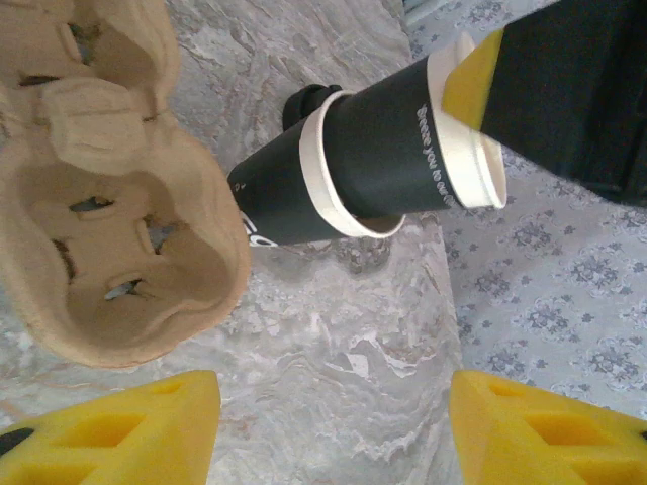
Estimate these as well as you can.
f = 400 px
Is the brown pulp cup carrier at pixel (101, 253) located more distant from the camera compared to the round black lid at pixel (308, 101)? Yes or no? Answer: No.
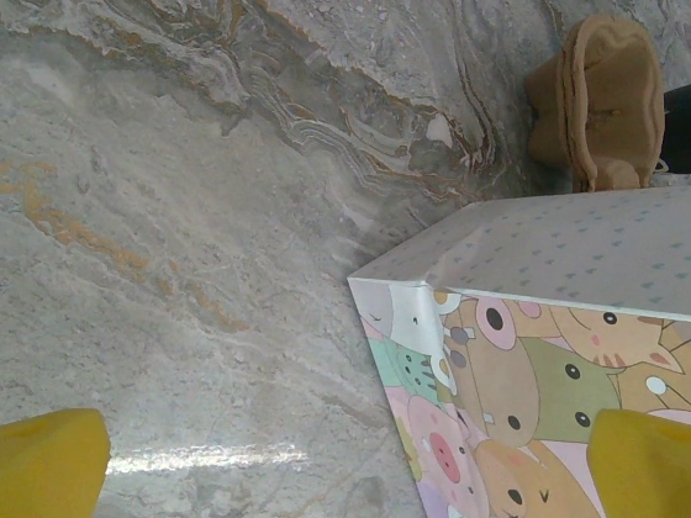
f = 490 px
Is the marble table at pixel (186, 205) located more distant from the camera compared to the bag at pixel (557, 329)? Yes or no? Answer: Yes.
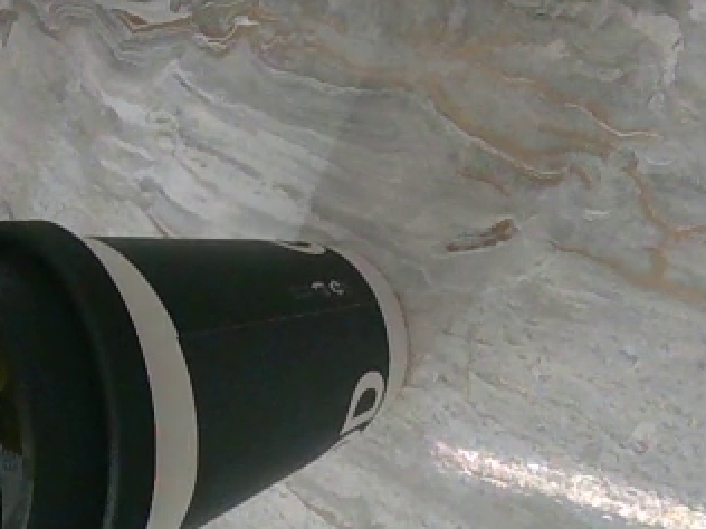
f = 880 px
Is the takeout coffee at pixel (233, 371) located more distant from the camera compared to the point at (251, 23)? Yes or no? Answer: No.
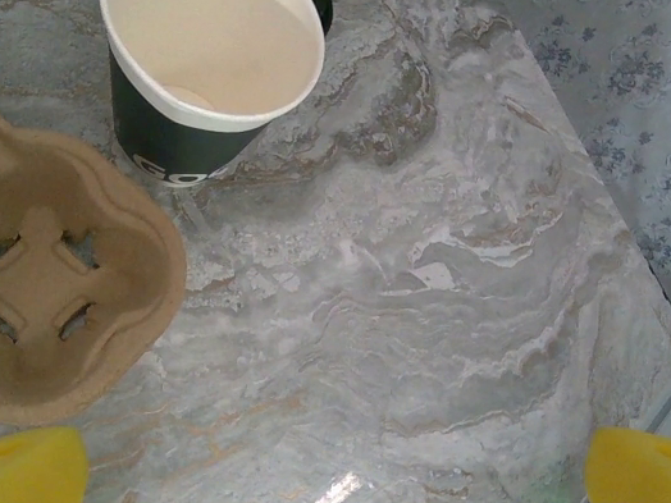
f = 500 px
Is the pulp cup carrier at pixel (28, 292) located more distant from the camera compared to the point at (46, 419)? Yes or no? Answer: Yes.
